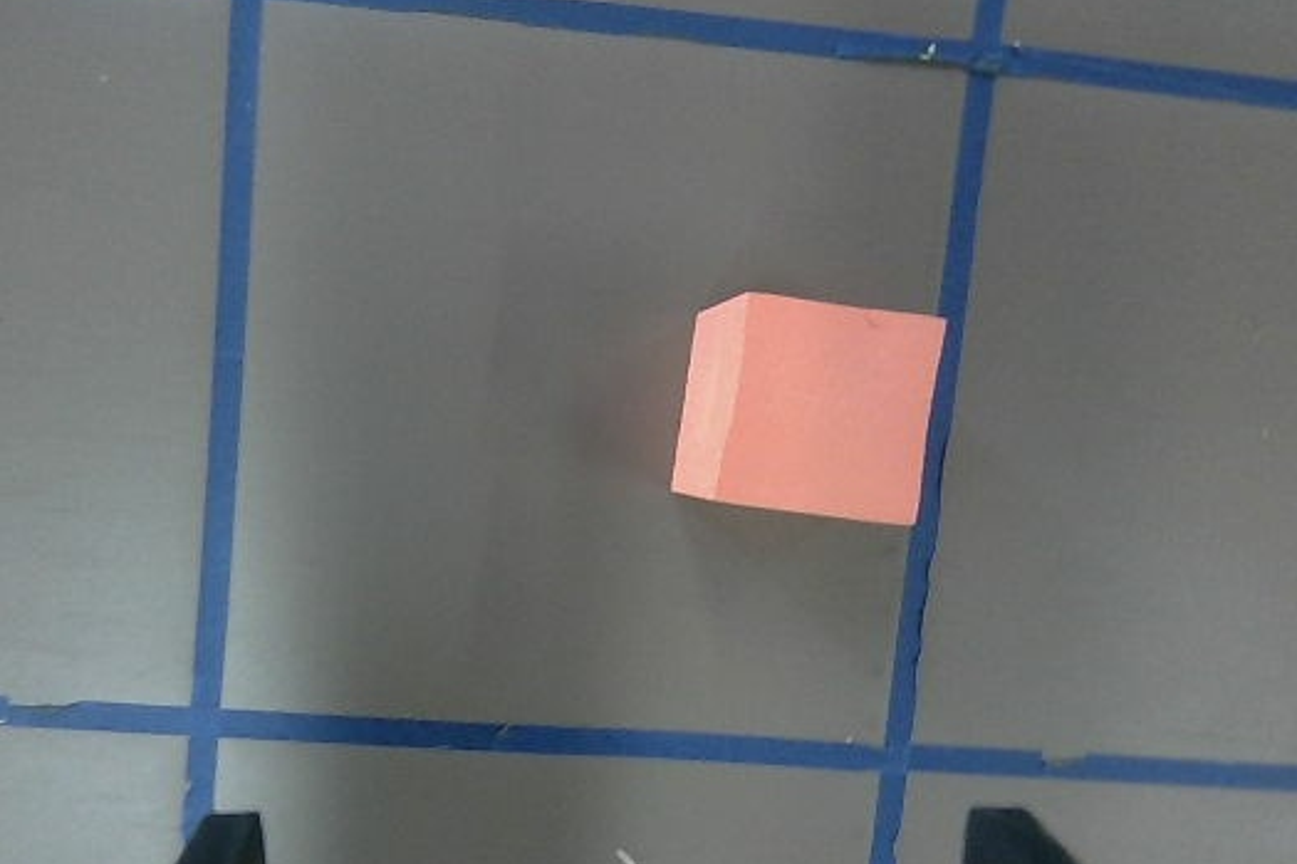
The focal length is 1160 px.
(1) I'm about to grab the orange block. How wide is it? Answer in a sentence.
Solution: The true width of the orange block is 7.6 centimetres.
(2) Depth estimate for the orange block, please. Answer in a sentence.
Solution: The depth of the orange block is 33.2 centimetres.
